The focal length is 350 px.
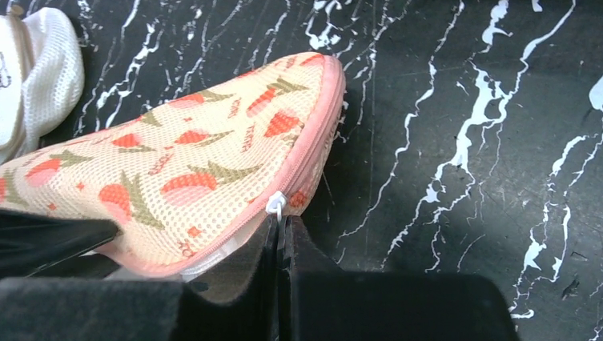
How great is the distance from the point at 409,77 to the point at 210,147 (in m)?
0.14

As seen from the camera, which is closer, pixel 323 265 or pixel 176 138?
pixel 323 265

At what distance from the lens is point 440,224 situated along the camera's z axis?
221 mm

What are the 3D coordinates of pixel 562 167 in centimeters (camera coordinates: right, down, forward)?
(14.9, -0.2, 19.8)

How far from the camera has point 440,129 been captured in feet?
0.75

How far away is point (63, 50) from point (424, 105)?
14.84 inches

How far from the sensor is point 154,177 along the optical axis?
0.18 m

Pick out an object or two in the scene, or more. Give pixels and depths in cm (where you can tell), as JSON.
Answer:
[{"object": "round cream mesh pouch", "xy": [46, 74]}, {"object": "peach-orange padded laundry bag", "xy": [183, 170], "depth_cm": 17.8}]

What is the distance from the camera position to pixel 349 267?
24.3 centimetres

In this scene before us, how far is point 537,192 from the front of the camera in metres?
0.20

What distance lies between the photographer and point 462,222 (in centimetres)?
21.6

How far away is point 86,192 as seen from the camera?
0.625 feet

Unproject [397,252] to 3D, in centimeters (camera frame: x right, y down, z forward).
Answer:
(6.4, 5.5, 23.0)

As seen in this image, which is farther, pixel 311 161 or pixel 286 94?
pixel 286 94

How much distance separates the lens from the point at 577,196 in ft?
0.63

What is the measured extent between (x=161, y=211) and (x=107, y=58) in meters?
0.29

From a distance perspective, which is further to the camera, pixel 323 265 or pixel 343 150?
pixel 343 150

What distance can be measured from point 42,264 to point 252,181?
10.6 cm
